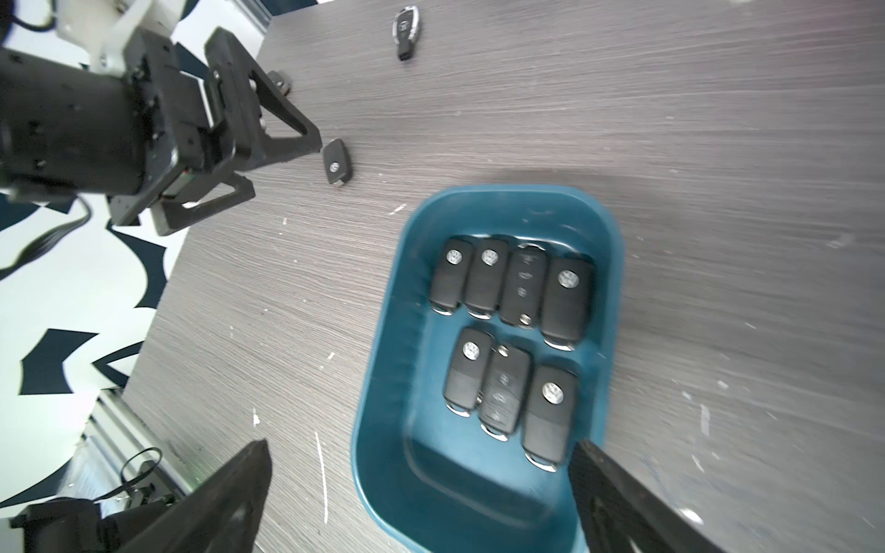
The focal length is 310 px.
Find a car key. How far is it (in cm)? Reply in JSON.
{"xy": [338, 162], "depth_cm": 41.7}
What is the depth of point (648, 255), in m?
0.24
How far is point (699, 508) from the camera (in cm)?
19.8
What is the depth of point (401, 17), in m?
0.43
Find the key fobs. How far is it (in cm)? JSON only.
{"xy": [565, 291], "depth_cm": 24.1}
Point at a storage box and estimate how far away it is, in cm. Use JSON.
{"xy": [383, 344], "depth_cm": 25.9}
